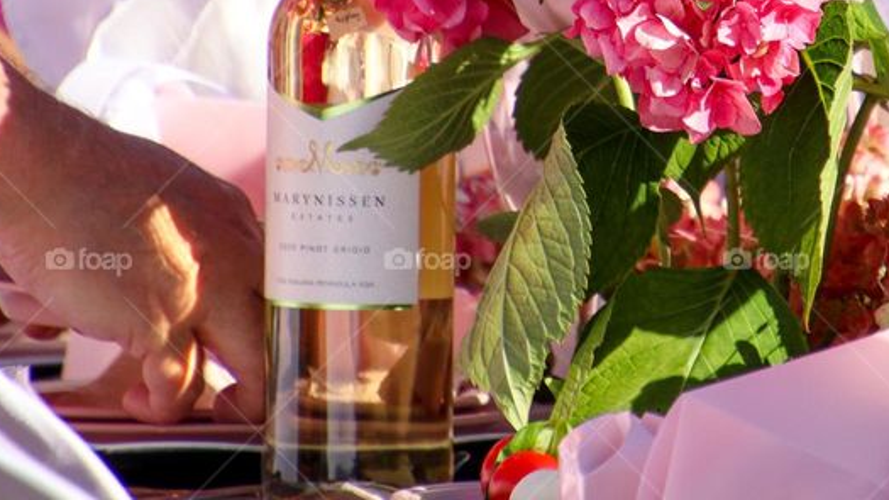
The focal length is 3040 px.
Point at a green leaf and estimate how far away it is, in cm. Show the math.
Location: (803, 156)
Edges: (803, 319), (830, 4)
Span in the image = √((830 - 803)² + (319 - 4)²) = 316 px
Actual span ≈ 12.5 cm
Depth = focal length × actual span / span in the image = 3040 × 12.5 / 316 = 120.3 cm
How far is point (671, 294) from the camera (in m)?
1.203
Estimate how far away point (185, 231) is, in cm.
135.8
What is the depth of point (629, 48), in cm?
116.7
